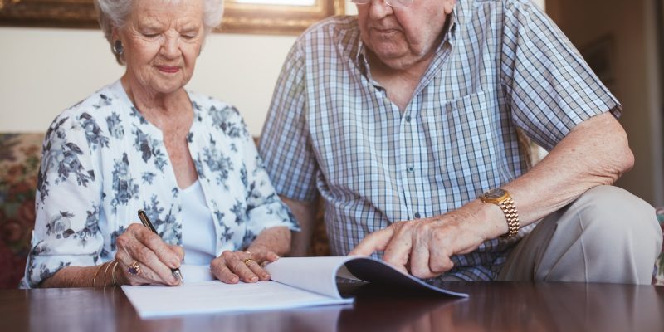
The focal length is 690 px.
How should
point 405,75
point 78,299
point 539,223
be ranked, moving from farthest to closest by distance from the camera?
point 405,75 > point 539,223 > point 78,299

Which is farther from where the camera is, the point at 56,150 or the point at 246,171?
the point at 246,171

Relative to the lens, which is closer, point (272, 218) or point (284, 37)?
point (272, 218)

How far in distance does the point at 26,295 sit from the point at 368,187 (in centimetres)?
89

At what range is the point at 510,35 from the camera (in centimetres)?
172

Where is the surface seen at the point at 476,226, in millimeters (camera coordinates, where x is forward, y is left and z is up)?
(1336, -279, -116)

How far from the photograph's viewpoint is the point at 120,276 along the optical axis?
1.35 metres

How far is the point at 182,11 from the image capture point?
5.56 ft

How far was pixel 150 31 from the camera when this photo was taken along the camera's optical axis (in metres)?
1.68

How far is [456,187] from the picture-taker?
5.74ft

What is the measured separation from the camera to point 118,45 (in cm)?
176

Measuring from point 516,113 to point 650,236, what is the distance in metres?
0.49

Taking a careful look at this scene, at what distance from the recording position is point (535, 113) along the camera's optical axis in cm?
164

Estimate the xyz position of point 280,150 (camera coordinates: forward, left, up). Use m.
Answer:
(1.99, 0.15, 0.04)

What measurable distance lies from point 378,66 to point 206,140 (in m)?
0.51

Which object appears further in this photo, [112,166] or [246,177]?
[246,177]

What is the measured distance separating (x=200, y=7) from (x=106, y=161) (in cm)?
46

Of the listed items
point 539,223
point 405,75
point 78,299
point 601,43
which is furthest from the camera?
point 601,43

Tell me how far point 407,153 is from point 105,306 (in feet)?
3.17

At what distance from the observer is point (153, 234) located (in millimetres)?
1278

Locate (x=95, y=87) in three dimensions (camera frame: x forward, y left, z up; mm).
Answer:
(2336, 796, 264)

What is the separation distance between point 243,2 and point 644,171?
424 cm

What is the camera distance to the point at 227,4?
2.38 metres
